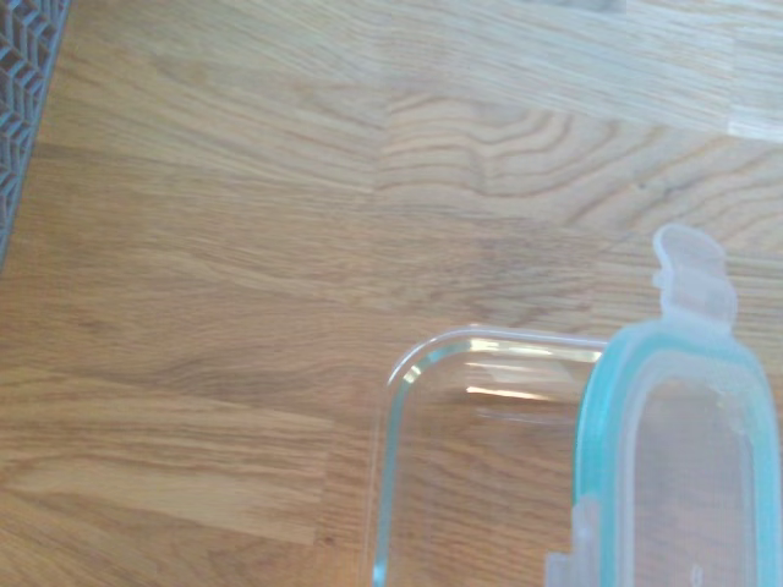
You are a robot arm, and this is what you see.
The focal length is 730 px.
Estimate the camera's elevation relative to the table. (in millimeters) 310 mm
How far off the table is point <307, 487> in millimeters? 0 mm
